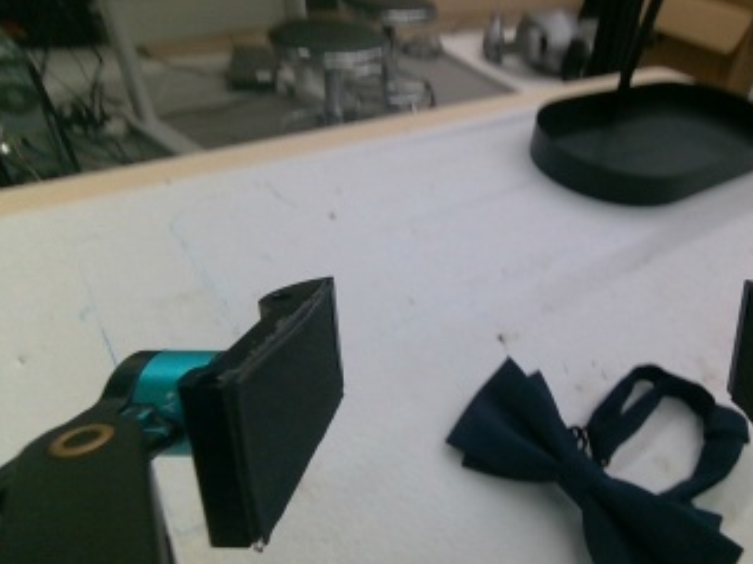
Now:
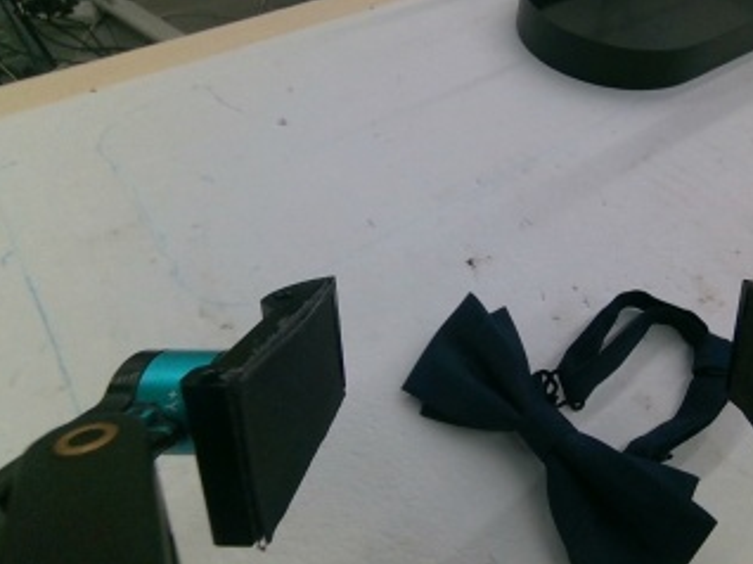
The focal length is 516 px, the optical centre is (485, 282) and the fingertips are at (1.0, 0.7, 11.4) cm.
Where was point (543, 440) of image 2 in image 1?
[580, 483]
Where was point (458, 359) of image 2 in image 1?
[498, 414]
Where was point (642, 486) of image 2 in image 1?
[672, 520]
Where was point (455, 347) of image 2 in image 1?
[495, 404]
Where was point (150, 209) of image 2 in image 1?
[215, 280]
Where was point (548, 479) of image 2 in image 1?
[584, 521]
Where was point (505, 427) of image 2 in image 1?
[543, 476]
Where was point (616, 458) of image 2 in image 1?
[647, 497]
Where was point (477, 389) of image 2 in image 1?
[515, 440]
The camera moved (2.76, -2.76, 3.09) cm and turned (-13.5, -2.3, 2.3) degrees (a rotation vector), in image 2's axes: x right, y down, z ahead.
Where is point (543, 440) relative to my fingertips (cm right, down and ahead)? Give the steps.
In image 1: (580, 483)
Lens distortion: small
Corrected for the turn = (580, 483) rotated by (13.5, 2.3, -2.3) degrees = (601, 350)
Parallax in y = 350 − 440 = -90 px
Pixels from centre = 350 − 282 = 68 px
Depth = (focal length × move down − pixels from centre × move ahead) / parallax = (516 × (-2.76) − 68 × 3.09) / (-90) = (-1424.16 − 210.12) / (-90) = -1634.28 / (-90) = 18.2 cm
Right of the camera = (x − centre x) × depth / focal length = (543 − 485) × 18.2 / 516 = 2.0 cm
Down from the camera = (y − centre y) × depth / focal length = (440 − 282) × 18.2 / 516 = 5.6 cm
From the fingertips = (right, down, depth) − fingertips = (2.0, 5.6, 18.2) − (1.0, 0.7, 11.4) = (1.0, 4.9, 6.8) cm
Is that point where the fingertips would close? no
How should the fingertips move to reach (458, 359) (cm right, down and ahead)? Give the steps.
In image 1: (498, 414)
Lens distortion: small
Corrected for the turn = (498, 414) rotated by (13.5, 2.3, -2.3) degrees = (521, 289)
Parallax in y = 289 − 359 = -70 px
Pixels from centre = 289 − 282 = 7 px
Depth = (focal length × move down − pixels from centre × move ahead) / parallax = (516 × (-2.76) − 7 × 3.09) / (-70) = (-1424.16 − 21.63) / (-70) = -1445.79 / (-70) = 20.7 cm
Right of the camera = (x − centre x) × depth / focal length = (458 − 485) × 20.7 / 516 = -1.1 cm
Down from the camera = (y − centre y) × depth / focal length = (359 − 282) × 20.7 / 516 = 3.1 cm
From the fingertips = (right, down, depth) − fingertips = (-1.1, 3.1, 20.7) − (1.0, 0.7, 11.4) = (-2.1, 2.4, 9.3) cm
Is that point where the fingertips would close? no
